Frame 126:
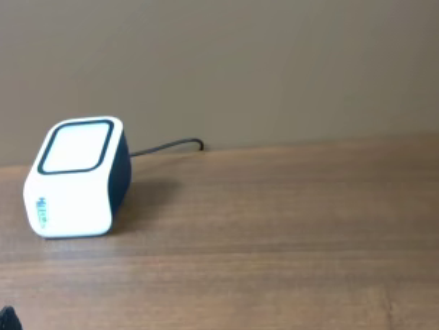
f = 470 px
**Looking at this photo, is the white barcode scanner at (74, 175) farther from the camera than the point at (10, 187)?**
No.

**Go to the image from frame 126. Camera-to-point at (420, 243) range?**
The point at (420, 243) sits about 15.8 in away.

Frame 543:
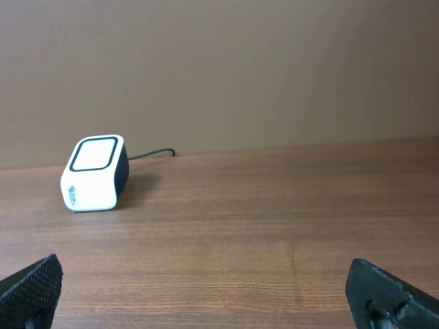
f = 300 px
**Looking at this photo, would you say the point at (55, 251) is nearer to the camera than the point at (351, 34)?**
Yes.

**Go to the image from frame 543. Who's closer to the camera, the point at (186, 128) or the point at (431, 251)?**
Closer: the point at (431, 251)

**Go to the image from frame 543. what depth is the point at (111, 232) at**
Estimated at 16.5 in.

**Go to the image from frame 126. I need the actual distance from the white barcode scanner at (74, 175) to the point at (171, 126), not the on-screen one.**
Approximately 7.4 in.

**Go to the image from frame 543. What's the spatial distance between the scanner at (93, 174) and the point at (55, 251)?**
That's roughly 4.9 in.

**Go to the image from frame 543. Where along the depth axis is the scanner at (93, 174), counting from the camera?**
Close to 18.0 in.

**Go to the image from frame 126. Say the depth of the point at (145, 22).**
About 22.8 in.

